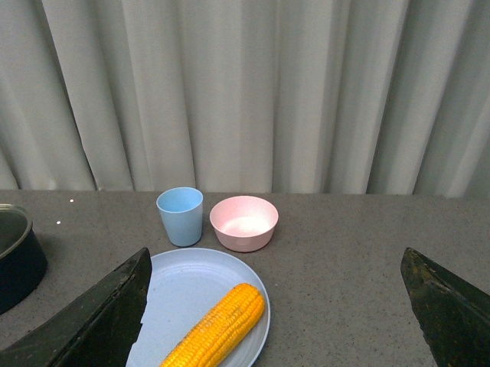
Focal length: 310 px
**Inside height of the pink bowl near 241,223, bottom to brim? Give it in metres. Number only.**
0.042

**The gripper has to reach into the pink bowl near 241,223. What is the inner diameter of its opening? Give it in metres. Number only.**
0.112

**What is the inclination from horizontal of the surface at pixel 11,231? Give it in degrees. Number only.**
54

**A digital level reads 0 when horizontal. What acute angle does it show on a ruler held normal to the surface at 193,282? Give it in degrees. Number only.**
89

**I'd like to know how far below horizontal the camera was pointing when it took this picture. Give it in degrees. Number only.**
30

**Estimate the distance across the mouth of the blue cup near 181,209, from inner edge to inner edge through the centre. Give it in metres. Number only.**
0.070

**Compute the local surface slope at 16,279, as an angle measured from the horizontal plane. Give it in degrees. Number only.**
87

